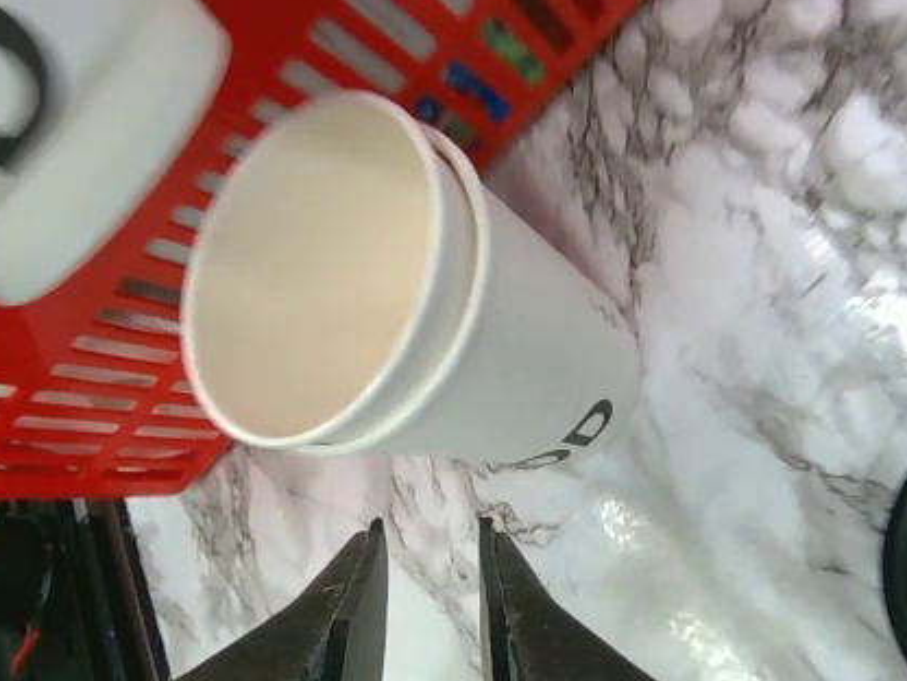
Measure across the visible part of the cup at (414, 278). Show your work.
True size ≈ 7.8 cm
Edge pixels: (405, 452), (422, 128)
Apparent size = √((422 - 405)² + (452 - 128)²) = 324 px
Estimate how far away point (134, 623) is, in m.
0.439
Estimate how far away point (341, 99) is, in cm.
20.8
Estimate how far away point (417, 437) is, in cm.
21.6
